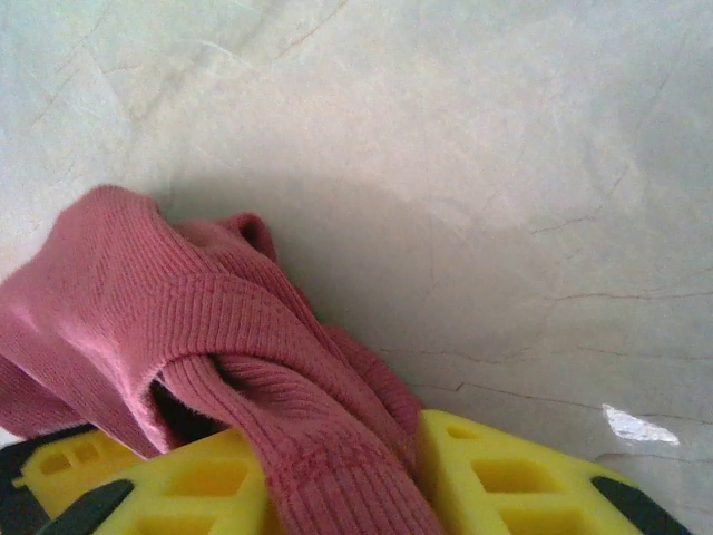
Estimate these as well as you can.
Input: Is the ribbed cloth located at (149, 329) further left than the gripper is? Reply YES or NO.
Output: YES
